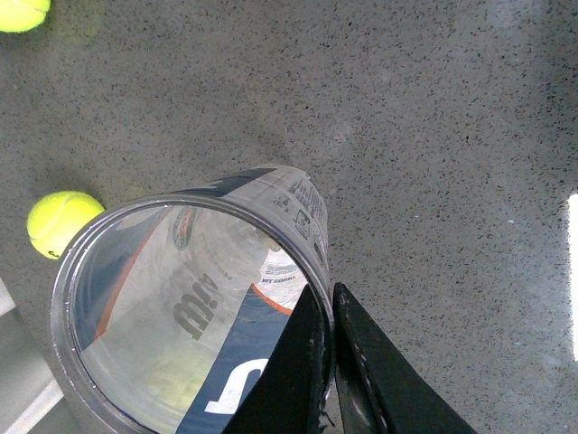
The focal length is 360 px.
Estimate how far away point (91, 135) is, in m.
0.34
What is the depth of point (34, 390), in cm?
45.1
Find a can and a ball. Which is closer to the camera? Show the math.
Can: pixel (179, 287), depth ≈ 14.6 cm
Ball: pixel (63, 212), depth ≈ 31.5 cm
Comparison: 14.6 < 31.5
Closer to the camera: can
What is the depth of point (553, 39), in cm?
24.5
